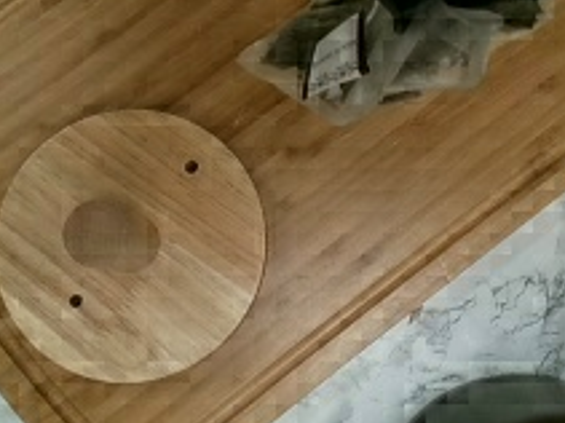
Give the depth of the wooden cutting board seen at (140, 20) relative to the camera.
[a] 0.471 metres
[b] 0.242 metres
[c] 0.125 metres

[a] 0.471 metres

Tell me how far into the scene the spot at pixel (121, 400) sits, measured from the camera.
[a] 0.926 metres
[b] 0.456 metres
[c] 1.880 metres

[b] 0.456 metres

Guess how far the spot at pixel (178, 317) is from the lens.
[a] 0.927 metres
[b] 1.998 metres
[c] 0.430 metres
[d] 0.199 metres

[c] 0.430 metres

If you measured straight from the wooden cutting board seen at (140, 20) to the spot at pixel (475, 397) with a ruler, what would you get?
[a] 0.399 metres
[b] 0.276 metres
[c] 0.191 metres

[b] 0.276 metres

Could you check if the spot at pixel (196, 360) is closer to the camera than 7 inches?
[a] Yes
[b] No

[b] No

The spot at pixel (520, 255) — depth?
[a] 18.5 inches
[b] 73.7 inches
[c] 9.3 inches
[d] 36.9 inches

[a] 18.5 inches

